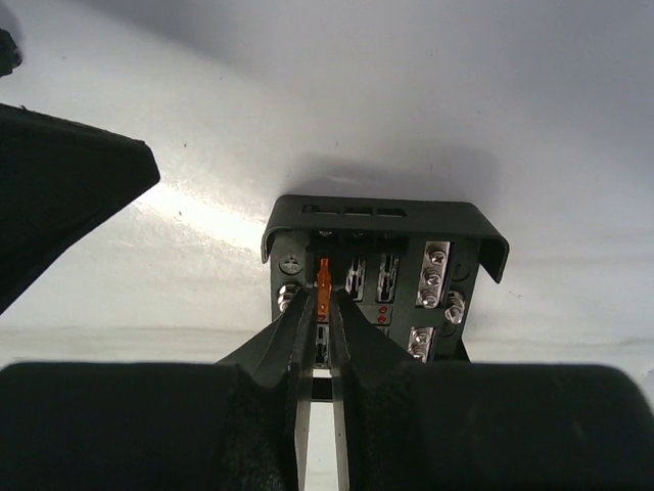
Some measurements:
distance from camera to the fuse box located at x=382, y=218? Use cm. ~14.9 cm
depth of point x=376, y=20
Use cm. ~13.7 cm
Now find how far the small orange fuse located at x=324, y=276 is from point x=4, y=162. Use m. ~0.100 m
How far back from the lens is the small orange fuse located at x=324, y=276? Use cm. ~15.1 cm
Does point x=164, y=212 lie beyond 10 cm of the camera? Yes
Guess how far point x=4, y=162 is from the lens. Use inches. ~3.0 in
